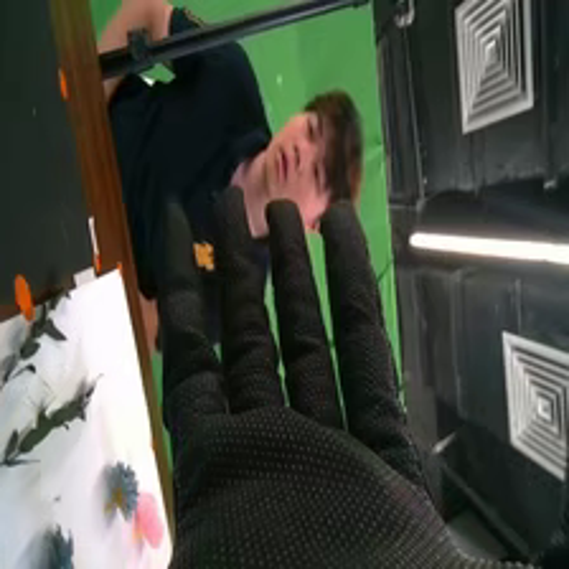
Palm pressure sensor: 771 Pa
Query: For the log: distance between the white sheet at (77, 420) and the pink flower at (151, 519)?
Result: About 4.9 inches
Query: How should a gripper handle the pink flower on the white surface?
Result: Approach it slowly and use a very light grip, in case it is delicate.
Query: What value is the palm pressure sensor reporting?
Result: The palm pressure sensor is reporting 771 Pa.
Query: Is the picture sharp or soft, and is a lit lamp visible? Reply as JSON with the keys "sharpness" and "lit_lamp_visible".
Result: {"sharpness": "soft", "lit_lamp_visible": true}
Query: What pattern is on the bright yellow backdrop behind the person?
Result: The backdrop is green and plain.
